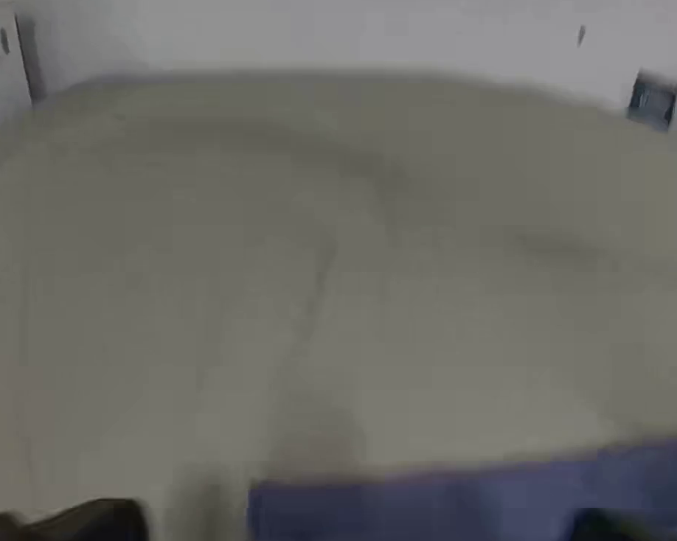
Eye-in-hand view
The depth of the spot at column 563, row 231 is 394 mm.
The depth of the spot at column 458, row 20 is 957 mm.
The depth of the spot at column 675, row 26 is 839 mm.
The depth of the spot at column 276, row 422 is 229 mm.
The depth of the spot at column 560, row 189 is 475 mm.
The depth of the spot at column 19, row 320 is 278 mm.
